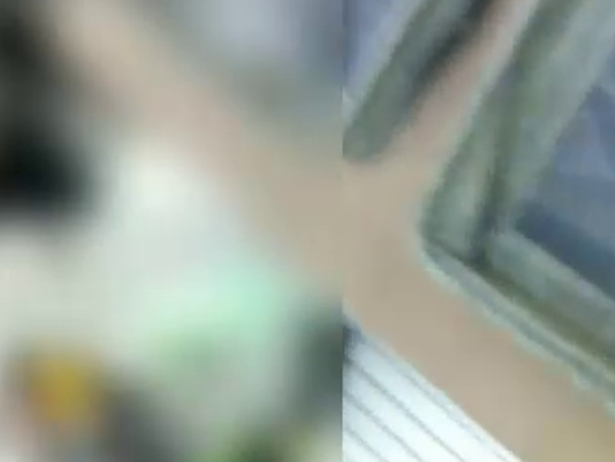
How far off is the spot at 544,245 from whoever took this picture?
40.4 centimetres

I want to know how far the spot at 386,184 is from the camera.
47.2 centimetres

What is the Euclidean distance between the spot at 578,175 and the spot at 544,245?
4.8 centimetres

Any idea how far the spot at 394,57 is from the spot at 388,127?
6.8 centimetres

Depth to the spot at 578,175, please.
39.0 centimetres

